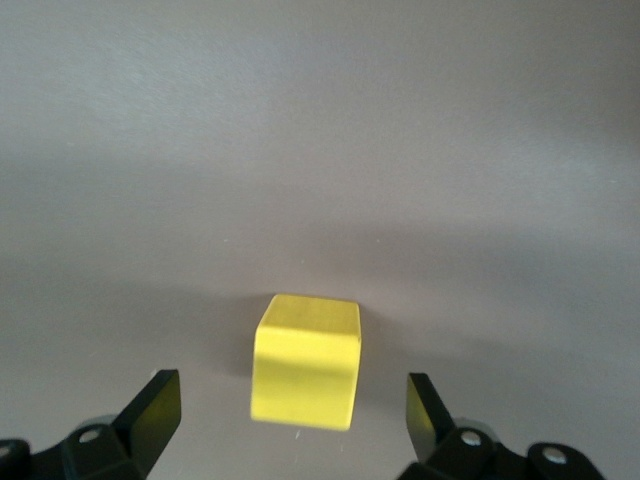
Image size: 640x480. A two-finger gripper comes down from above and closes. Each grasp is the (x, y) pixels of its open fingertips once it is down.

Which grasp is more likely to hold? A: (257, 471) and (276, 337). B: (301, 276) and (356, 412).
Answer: B

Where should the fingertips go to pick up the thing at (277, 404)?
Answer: [[243, 342], [374, 358]]

